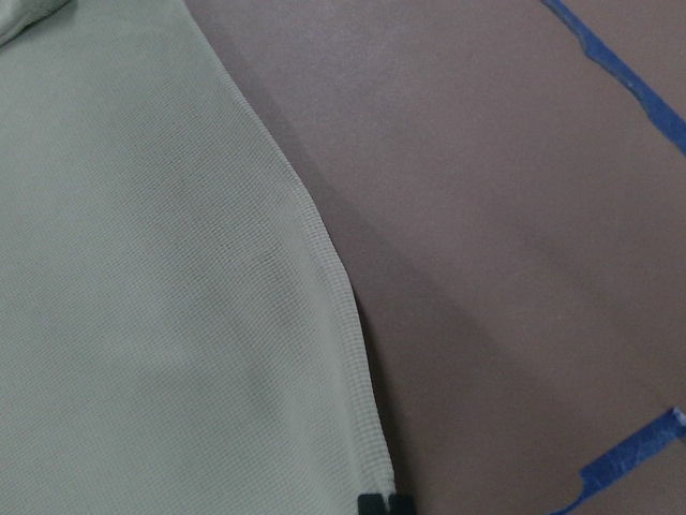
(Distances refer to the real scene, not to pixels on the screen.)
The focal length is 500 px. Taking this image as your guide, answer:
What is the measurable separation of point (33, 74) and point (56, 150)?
56 millimetres

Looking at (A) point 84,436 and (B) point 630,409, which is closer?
(B) point 630,409

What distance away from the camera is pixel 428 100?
24.0cm

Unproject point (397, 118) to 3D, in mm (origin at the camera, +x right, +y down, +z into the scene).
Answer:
(26, -67, 242)

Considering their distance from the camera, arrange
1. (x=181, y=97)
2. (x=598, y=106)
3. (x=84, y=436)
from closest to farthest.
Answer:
(x=598, y=106), (x=84, y=436), (x=181, y=97)

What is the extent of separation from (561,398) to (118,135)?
25.8 cm

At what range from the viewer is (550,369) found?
0.673ft

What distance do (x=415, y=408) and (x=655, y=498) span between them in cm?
9.6

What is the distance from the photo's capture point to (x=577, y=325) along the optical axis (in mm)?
206

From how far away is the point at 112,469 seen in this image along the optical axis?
237mm

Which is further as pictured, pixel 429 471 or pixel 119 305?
pixel 119 305

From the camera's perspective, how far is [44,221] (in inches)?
10.84

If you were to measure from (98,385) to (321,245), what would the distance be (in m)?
0.133

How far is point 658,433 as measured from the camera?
19.2cm

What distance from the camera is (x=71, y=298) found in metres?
0.262

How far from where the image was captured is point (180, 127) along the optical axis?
0.875ft

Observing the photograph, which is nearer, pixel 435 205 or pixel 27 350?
pixel 435 205

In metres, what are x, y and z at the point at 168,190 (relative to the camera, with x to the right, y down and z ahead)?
(-0.093, -0.034, 0.261)

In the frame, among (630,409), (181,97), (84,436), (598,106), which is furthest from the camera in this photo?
(181,97)

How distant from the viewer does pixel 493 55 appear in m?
0.237

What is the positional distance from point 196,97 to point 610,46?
0.675 feet

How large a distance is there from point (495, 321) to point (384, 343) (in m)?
0.049

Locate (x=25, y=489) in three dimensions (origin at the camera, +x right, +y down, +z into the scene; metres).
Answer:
(-0.159, 0.116, 0.245)
